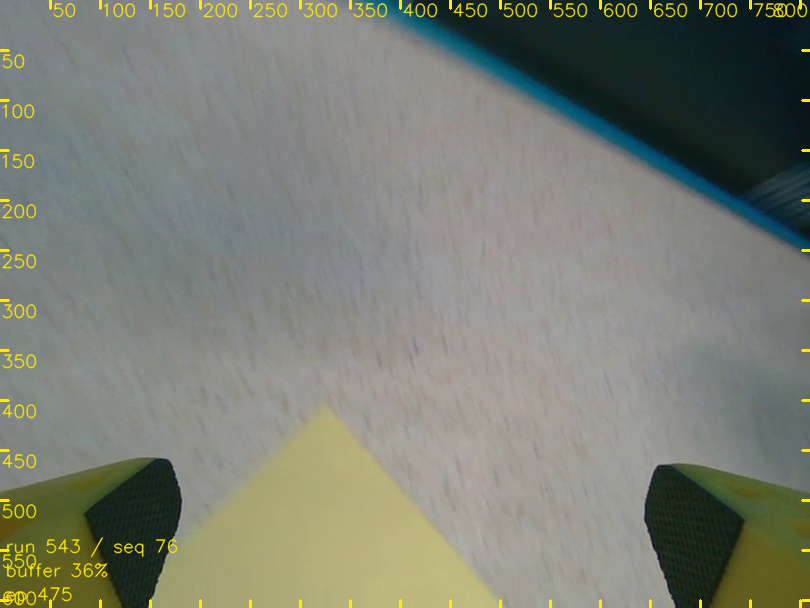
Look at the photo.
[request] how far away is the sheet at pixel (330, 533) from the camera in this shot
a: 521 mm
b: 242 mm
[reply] b
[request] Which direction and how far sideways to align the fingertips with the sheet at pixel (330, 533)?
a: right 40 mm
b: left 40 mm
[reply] b
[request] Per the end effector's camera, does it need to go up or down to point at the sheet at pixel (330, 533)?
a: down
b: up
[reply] a
